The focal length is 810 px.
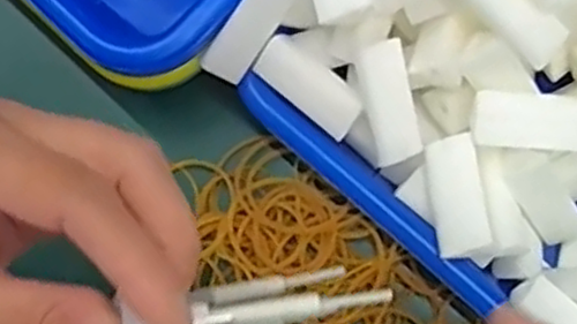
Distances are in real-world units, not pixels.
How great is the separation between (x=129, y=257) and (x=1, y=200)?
0.035 m

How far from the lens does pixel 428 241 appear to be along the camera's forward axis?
1.004 feet

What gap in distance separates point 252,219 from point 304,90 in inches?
2.24

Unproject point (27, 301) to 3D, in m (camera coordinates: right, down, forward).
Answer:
(-0.068, 0.036, 0.213)

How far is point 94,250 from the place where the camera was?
202 mm

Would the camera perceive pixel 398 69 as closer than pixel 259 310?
No

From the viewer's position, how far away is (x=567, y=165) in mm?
313

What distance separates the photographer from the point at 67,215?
0.202 meters

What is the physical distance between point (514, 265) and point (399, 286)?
0.048m

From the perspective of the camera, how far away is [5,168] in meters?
0.204

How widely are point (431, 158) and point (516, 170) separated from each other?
0.032m

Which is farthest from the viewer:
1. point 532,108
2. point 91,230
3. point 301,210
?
point 301,210

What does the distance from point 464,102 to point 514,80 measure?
0.065 ft

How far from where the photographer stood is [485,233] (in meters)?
0.292

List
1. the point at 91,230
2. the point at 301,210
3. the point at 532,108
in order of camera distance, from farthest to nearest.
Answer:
the point at 301,210, the point at 532,108, the point at 91,230

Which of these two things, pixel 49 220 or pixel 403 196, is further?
pixel 403 196

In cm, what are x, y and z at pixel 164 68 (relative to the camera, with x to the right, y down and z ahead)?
(-4.8, -3.6, 31.4)

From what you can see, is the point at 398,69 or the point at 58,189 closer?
the point at 58,189

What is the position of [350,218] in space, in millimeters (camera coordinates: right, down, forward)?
(25, 23, 328)

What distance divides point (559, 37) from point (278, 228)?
0.427 feet

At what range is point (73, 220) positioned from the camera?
0.662 feet

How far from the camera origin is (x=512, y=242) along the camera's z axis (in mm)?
294

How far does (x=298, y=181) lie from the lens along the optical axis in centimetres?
33.7
